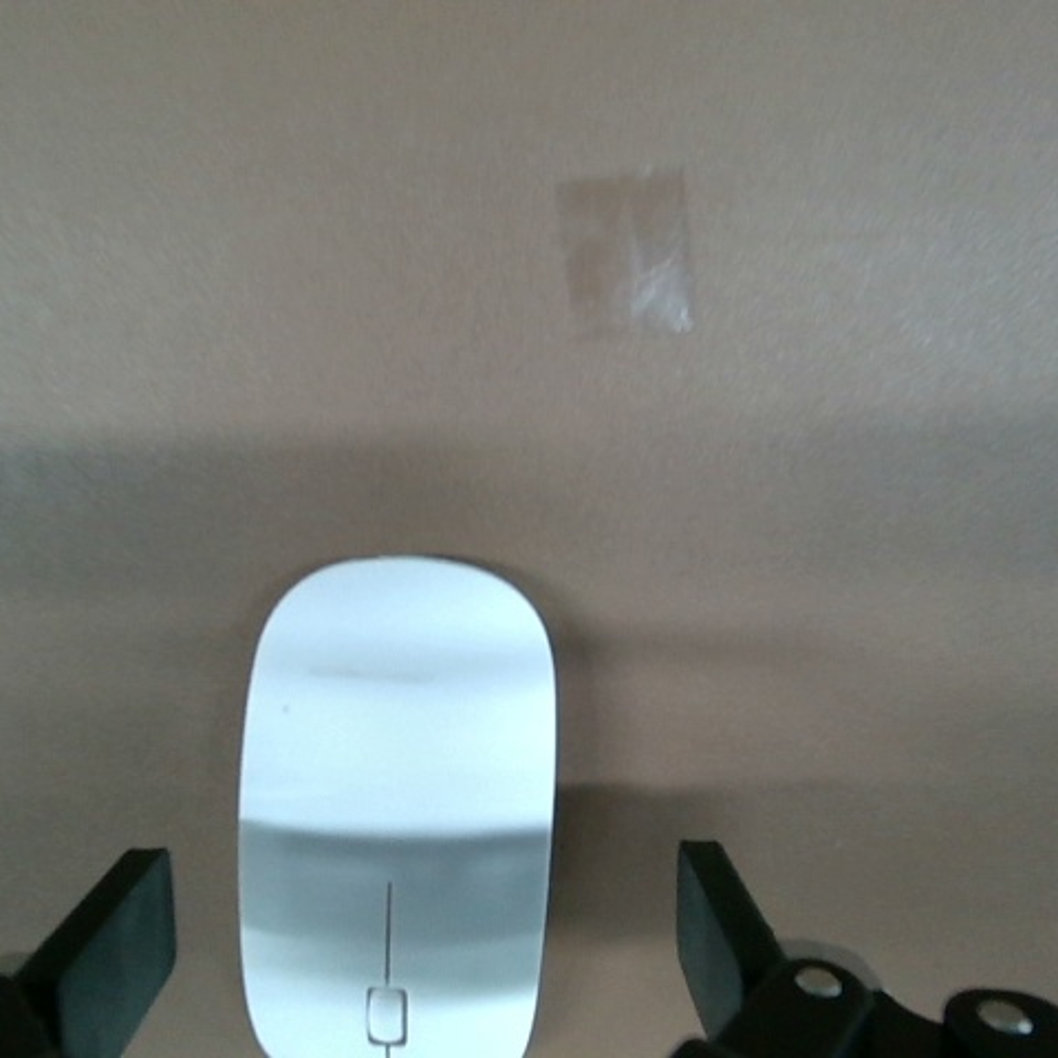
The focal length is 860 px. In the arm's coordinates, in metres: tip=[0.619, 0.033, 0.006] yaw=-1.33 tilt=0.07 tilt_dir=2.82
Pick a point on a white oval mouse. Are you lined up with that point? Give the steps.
White oval mouse: pixel (400, 818)
Spot straight below the gripper: (429, 861)
Error right in the image ≈ -0.005 m
Error up in the image ≈ 0.009 m
Image right, in the arm's axes = (cos(yaw), sin(yaw)) = (cos(-1.33), sin(-1.33)) = (0.238, -0.971)
Image up, in the arm's axes = (-sin(yaw), cos(yaw)) = (0.971, 0.238)
Move = error right * image right + error up * image up = -0.005 * (0.238, -0.971) + 0.009 * (0.971, 0.238) = (0.008, 0.007) m
New position = tip + move = (0.619, 0.033) + (0.008, 0.007) = (0.627, 0.040) m
Length of the move = sqrt(0.008^2 + 0.007^2) = 0.011 m
Lined up (within 0.02 m)? 0.011 < 0.02, so yes
